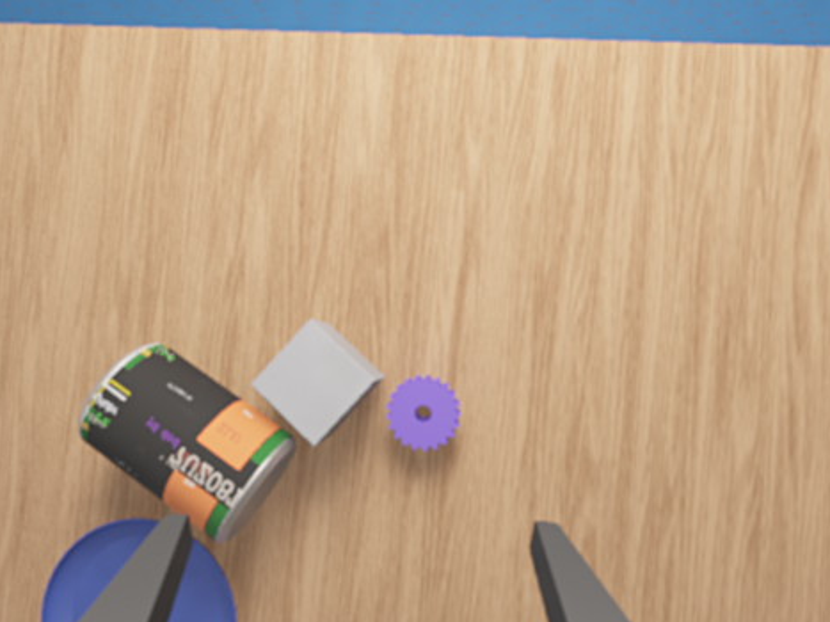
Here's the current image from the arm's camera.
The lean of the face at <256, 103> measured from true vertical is 90 degrees.
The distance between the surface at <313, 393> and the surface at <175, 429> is 3.1 inches.
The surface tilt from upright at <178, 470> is 83 degrees.
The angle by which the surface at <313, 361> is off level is 0 degrees.
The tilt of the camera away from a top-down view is 5 degrees.
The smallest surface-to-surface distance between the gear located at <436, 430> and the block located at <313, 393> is 0.4 inches.
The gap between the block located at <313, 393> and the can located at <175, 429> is 0.4 inches.
